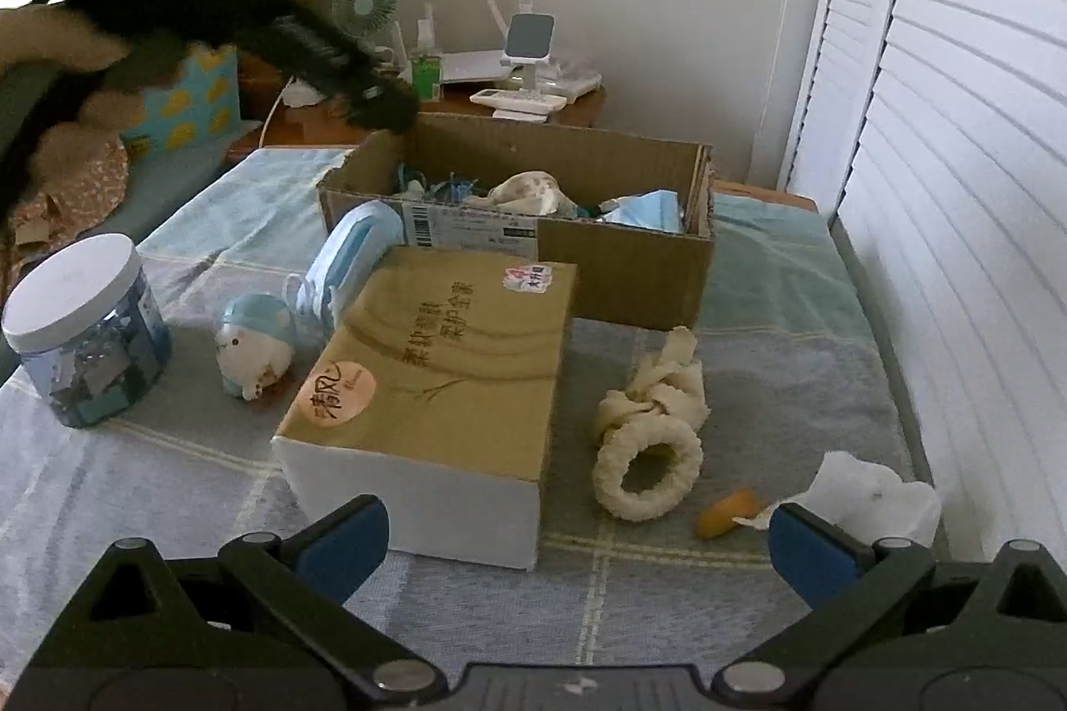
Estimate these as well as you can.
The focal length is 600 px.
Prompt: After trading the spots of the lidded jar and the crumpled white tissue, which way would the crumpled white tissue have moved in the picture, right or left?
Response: Left.

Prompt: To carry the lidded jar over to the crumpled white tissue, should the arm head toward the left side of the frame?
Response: No.

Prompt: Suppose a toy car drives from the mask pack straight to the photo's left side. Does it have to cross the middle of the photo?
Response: No.

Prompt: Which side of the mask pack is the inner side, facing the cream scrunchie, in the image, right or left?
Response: Right.

